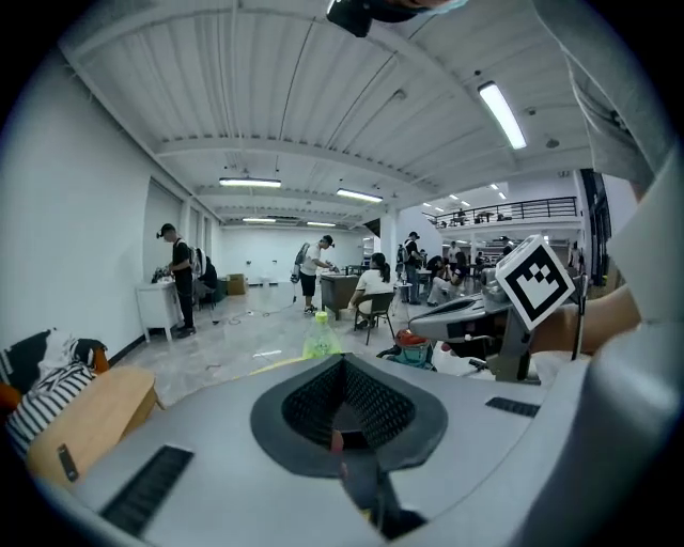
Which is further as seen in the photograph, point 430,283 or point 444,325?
point 430,283

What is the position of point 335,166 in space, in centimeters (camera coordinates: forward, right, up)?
(276.5, -10.0, 212.0)

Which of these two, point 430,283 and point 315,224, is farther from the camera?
point 315,224

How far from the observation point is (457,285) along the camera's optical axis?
2.912 m

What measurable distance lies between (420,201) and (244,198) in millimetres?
4793

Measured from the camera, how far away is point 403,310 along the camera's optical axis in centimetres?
320.2

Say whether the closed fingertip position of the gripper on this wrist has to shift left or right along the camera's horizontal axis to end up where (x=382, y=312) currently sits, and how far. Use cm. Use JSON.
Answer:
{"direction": "right", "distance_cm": 52.9}

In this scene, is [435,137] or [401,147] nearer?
[435,137]

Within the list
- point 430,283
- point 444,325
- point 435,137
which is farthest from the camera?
point 430,283

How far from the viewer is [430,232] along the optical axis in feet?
15.971

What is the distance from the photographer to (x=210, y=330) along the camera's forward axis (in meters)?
2.063

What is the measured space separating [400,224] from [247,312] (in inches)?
184.44

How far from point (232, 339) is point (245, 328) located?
1.261 ft

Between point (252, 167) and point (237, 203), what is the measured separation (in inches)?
85.88

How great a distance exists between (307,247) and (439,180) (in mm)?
3262

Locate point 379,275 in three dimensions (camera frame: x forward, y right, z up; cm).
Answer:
(187.3, 46.7, 1.1)

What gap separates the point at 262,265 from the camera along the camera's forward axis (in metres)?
5.076

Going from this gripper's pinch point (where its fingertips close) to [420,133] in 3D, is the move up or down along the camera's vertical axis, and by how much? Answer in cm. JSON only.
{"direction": "up", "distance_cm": 208.4}

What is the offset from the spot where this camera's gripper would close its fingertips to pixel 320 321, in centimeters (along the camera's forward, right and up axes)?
(27.2, -5.7, -5.6)

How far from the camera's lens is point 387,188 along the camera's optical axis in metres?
3.669

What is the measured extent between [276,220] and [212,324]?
12.296 feet

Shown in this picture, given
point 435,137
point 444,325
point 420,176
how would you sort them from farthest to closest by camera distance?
point 420,176 > point 435,137 > point 444,325

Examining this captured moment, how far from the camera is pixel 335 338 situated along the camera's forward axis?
38.8 centimetres

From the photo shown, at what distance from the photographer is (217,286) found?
3584 millimetres

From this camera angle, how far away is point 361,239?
17.690 feet

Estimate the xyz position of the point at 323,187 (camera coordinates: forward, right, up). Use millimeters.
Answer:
(3714, -421, 2204)

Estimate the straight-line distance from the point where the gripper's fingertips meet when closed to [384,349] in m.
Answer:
1.937
